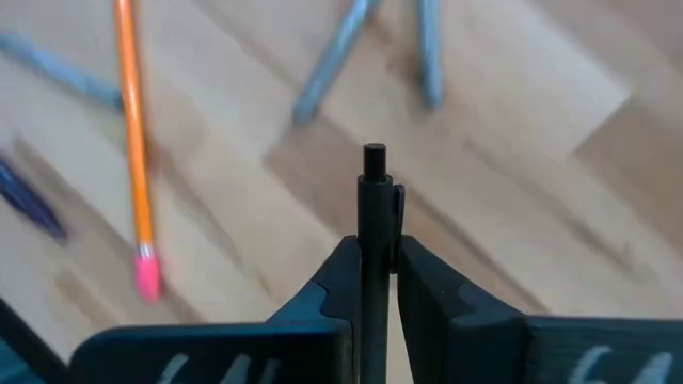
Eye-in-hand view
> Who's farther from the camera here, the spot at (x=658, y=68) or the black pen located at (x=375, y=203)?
spot at (x=658, y=68)
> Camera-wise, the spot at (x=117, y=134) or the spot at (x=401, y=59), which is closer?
spot at (x=401, y=59)
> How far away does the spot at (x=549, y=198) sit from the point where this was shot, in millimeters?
151
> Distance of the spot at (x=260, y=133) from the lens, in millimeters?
171
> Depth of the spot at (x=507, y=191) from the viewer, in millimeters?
154
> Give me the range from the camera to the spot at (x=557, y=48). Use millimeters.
144
